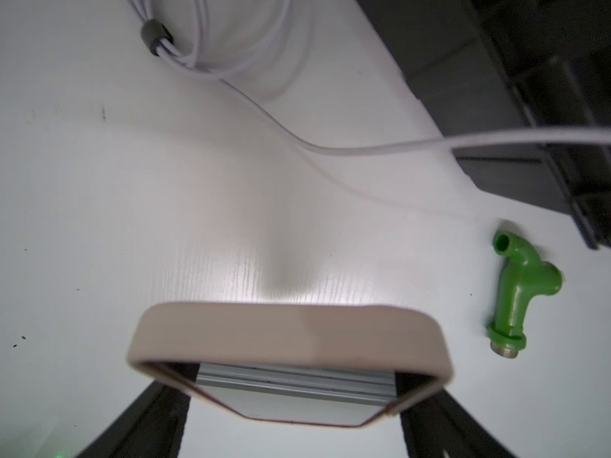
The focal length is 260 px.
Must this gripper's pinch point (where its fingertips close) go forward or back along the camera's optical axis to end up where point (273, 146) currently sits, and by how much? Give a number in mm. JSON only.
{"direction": "forward", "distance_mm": 97}

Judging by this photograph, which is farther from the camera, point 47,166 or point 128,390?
point 128,390

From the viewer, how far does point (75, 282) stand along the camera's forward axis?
0.204m

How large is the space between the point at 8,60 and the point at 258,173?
18.1cm

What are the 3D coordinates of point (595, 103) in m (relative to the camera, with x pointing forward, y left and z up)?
(0.095, -0.103, 0.042)

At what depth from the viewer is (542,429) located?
0.287 meters

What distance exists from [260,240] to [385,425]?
221 mm

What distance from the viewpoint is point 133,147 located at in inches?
7.23

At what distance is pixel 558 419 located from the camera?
0.286 meters

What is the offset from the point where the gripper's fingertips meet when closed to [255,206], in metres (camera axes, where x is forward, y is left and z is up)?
(0.106, 0.036, 0.065)

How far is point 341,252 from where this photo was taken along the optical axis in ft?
0.715

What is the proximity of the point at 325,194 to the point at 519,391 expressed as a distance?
27.5cm

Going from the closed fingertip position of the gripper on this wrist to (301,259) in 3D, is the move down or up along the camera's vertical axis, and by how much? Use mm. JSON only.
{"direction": "up", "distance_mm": 25}

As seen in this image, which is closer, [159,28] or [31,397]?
[159,28]

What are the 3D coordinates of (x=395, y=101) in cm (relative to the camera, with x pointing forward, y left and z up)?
(19.4, -6.7, 9.0)

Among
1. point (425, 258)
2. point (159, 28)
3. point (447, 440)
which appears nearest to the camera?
point (447, 440)

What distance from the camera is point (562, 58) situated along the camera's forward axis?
0.301ft

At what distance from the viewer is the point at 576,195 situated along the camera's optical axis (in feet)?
0.387

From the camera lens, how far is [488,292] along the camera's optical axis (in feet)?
0.785

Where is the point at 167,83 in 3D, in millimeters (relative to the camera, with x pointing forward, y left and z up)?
(176, 98, 97)

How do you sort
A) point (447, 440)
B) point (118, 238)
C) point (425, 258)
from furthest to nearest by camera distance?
point (425, 258) > point (118, 238) > point (447, 440)

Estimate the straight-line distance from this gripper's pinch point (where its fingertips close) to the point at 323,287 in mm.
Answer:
130

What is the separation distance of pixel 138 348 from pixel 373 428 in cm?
28.4

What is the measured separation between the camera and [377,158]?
202 mm

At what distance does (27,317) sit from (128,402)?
0.364 feet

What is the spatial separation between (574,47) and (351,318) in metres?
0.112

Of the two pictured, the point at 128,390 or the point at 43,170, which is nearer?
the point at 43,170
